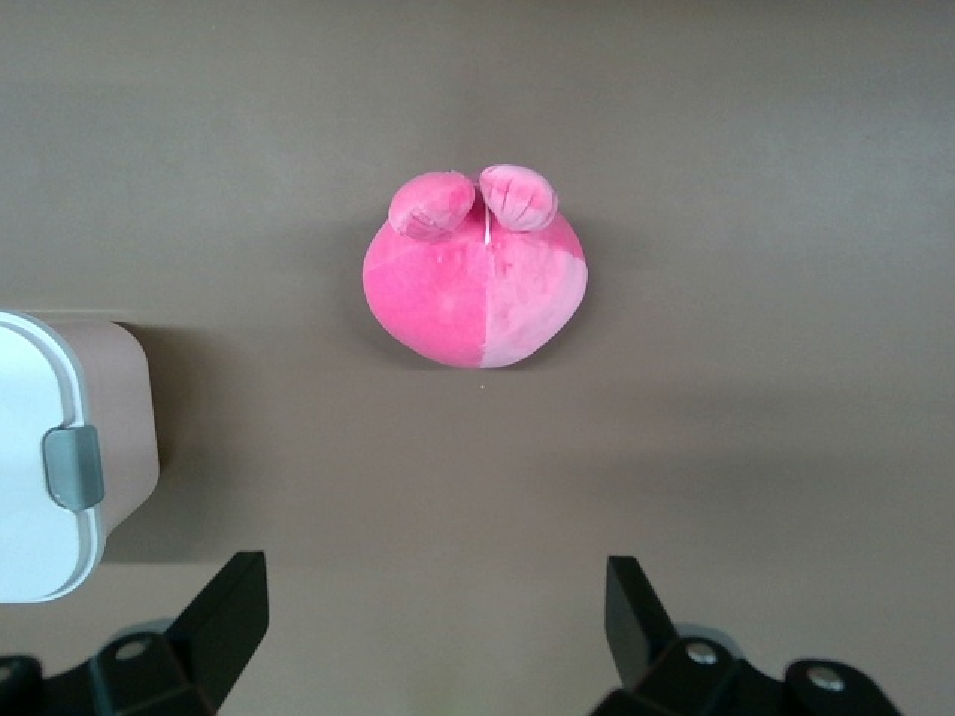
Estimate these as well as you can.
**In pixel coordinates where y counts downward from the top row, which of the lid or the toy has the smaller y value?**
the toy

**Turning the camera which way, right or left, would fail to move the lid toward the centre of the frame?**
right

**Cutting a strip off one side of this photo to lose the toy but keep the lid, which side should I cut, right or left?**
right

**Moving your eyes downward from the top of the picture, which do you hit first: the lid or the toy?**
the toy

